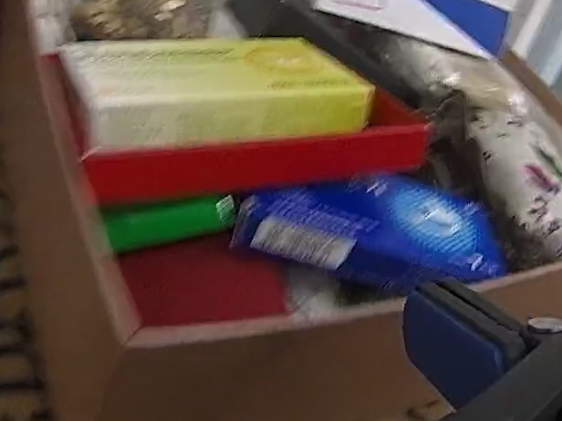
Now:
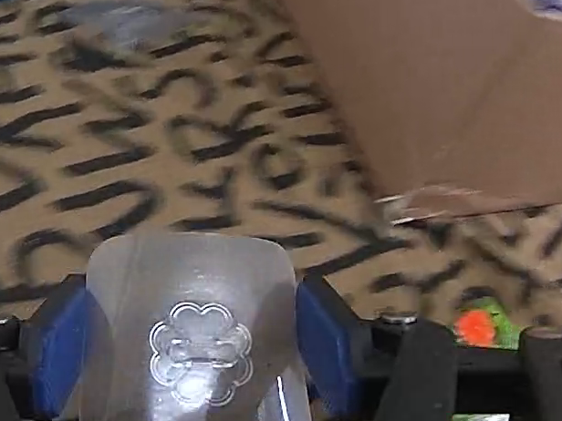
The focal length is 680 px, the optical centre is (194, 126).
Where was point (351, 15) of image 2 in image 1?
[38, 253]
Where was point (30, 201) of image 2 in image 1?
out of view
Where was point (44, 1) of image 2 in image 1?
out of view
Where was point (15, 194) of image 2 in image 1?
out of view
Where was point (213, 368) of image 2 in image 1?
out of view
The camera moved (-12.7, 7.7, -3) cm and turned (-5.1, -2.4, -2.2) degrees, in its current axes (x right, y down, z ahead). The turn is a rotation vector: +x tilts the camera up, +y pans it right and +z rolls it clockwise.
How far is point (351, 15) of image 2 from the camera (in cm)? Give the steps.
In image 1: (38, 253)
Lens distortion: small
With the camera's turn undone = (38, 253) rotated by (5.1, 2.4, 2.2) degrees = (66, 185)
Disparity in x = 66 − 351 = -285 px
Pixels from centre = 66 − 194 = -128 px
Depth = (focal length × move right − pixels from centre × move ahead) / disparity = (680 × (-12.7) − (-128) × (-3)) / (-285) = (-8636 − 384) / (-285) = -9020 / (-285) = 31.6 cm
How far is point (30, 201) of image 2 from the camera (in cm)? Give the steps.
In image 1: out of view, so can't triangulate
Depth ≈ 23.3 cm
